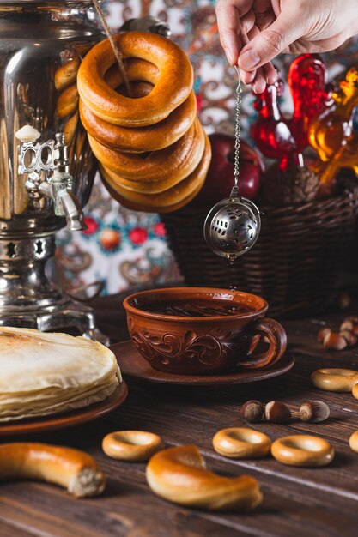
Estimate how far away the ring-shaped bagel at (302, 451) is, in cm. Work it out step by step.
Opposite edges: (270, 451), (334, 451)
Physical size ~ 4.0 cm
Size in pixels = 334 - 270 = 64 px
Focal length ~ 1150 px
Distance from the camera = focal length * physical size / size in pixels = 1150 * 4.0 / 64 = 71.9 cm
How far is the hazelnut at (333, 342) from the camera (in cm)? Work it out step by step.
Opposite edges: (323, 342), (347, 342)
Physical size ~ 2.1 cm
Size in pixels = 347 - 323 = 24 px
Distance from the camera = focal length * physical size / size in pixels = 1150 * 2.1 / 24 = 100.6 cm
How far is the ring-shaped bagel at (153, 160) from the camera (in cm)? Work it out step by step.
Opposite edges: (94, 154), (204, 137)
Physical size ~ 9.2 cm
Size in pixels = sqrt((204 - 94)**2 + (154 - 137)**2) = 111 px
Distance from the camera = focal length * physical size / size in pixels = 1150 * 9.2 / 111 = 95.3 cm
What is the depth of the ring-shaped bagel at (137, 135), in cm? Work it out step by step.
Opposite edges: (82, 124), (196, 116)
Physical size ~ 9.2 cm
Size in pixels = sqrt((196 - 82)**2 + (124 - 116)**2) = 114 px
Distance from the camera = focal length * physical size / size in pixels = 1150 * 9.2 / 114 = 92.8 cm
